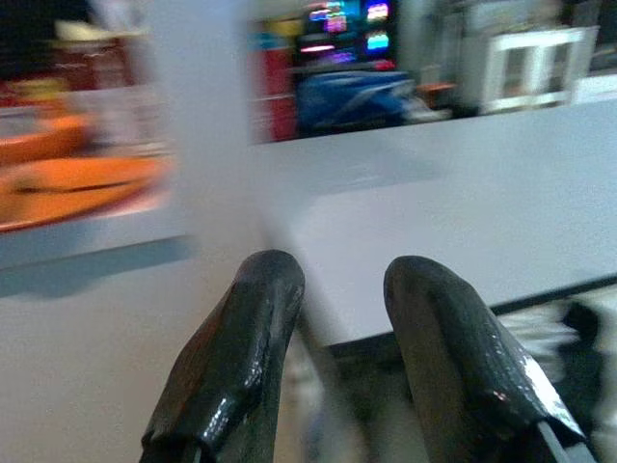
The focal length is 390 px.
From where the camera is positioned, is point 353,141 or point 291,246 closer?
point 291,246

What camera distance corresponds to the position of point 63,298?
0.38m

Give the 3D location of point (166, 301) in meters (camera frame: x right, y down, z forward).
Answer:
(-0.155, 0.074, 0.414)

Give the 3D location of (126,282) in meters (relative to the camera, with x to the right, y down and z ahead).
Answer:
(-0.186, 0.051, 0.393)

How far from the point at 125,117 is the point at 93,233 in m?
0.34

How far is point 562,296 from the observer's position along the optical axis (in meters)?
0.34

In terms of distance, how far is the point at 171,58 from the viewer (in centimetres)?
30.6

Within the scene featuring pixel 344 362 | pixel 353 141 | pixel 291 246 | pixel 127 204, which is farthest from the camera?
pixel 353 141

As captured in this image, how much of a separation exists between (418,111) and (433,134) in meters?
0.19

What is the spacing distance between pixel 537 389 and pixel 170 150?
0.34m

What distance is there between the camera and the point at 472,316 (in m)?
0.07

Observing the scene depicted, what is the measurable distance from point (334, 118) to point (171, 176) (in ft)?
2.42

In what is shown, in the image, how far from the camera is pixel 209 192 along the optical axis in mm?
364

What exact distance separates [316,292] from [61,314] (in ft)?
0.84

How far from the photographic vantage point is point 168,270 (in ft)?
1.31

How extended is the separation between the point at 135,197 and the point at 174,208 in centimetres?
4.5

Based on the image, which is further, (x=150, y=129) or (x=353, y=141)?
(x=353, y=141)

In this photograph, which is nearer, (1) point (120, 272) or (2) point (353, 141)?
(1) point (120, 272)

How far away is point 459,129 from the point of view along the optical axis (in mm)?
915

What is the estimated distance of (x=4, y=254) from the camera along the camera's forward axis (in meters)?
0.34

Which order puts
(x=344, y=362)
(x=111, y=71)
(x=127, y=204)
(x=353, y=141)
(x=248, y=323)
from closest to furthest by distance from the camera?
(x=248, y=323) < (x=344, y=362) < (x=127, y=204) < (x=111, y=71) < (x=353, y=141)

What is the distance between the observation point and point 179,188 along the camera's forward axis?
358 mm

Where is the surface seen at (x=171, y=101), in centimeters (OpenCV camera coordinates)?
(-11.6, -10.6, 32.0)
